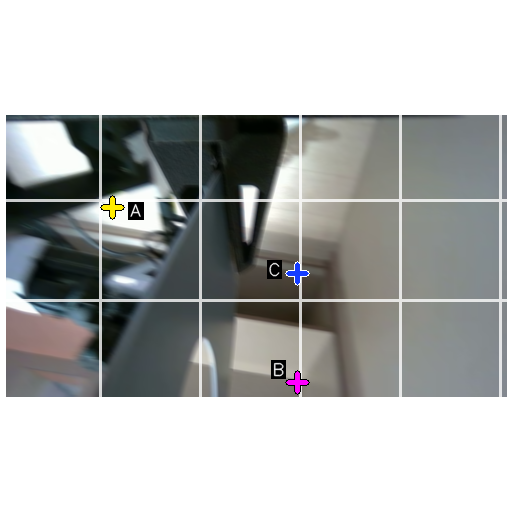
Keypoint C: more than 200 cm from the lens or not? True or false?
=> False
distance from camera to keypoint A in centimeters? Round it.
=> 114 cm
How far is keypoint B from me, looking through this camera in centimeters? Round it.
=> 115 cm
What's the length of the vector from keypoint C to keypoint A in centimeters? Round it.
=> 89 cm
